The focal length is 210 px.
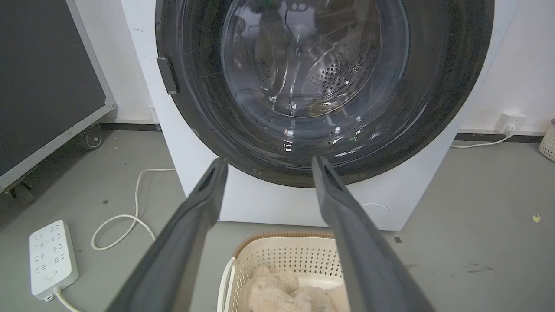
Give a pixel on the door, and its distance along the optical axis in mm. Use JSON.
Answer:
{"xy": [312, 65], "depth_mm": 394}

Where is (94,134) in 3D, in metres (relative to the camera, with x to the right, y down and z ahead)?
(-0.859, -0.079, 0.979)

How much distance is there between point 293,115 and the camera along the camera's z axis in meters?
0.448

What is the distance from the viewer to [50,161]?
923 mm

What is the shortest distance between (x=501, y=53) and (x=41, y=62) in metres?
1.683

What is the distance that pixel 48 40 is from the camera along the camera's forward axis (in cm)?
69.9

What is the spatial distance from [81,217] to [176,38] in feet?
2.365

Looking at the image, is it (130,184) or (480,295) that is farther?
(130,184)

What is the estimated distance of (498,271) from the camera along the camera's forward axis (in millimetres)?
515

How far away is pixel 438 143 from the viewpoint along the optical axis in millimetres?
415

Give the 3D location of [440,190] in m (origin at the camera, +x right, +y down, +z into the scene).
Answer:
(0.591, 0.143, 0.744)

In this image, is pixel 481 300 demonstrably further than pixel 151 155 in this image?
No

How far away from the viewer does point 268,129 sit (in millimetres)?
442

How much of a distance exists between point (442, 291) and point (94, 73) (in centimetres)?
143.4

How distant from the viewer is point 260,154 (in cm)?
42.8

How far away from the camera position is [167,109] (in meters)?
0.417

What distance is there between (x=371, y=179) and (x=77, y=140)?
1.221 m

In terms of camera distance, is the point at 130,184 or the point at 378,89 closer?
the point at 378,89
